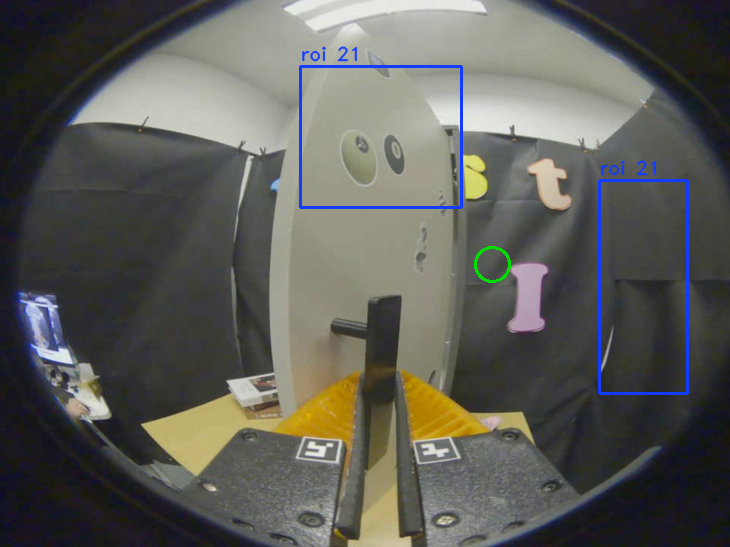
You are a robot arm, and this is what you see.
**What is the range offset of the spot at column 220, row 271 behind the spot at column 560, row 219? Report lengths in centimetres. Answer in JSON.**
{"estimate_cm": 31.6}

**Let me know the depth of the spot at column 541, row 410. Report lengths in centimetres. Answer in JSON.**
{"estimate_cm": 79.3}

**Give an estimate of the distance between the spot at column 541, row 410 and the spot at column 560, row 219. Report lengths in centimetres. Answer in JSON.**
{"estimate_cm": 104.6}

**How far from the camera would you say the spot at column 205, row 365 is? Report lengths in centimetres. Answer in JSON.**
{"estimate_cm": 102.0}

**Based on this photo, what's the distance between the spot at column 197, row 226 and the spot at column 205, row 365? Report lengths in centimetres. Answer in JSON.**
{"estimate_cm": 82.2}

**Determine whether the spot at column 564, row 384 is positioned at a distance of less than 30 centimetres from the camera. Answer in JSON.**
{"estimate": false}

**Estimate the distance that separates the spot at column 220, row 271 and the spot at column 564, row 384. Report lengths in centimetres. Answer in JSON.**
{"estimate_cm": 183.4}

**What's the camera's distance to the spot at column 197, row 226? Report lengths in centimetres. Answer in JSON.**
{"estimate_cm": 104.4}

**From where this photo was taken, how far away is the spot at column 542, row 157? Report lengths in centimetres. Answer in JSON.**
{"estimate_cm": 87.3}

